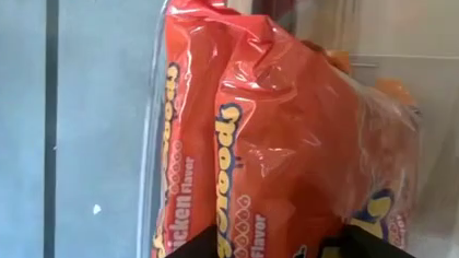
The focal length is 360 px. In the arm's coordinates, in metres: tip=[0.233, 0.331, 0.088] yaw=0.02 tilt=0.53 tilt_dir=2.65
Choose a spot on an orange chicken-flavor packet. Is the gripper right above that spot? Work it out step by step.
Orange chicken-flavor packet: pixel (274, 200)
Spot straight below the gripper: (287, 243)
Error right in the picture ~ 0.008 m (measured in the arm's xy plane; from this camera angle, the point appears left of the landing spot)
Error up in the picture ~ 0.018 m
Picture right, in the arm's axes = (cos(yaw), sin(yaw)) = (cos(0.02), sin(0.02)) = (1.000, 0.020)
Picture up, in the arm's axes = (-sin(yaw), cos(yaw)) = (-0.020, 1.000)
Move = error right * picture right + error up * picture up = 0.008 * (1.000, 0.020) + 0.018 * (-0.020, 1.000) = (0.008, 0.018) m
New position = tip + move = (0.233, 0.331) + (0.008, 0.018) = (0.241, 0.349) m
Distance to move = sqrt(0.008**2 + 0.018**2) = 0.01970 m
Lined up (within 0.02 m)? 0.01970 < 0.02, so yes
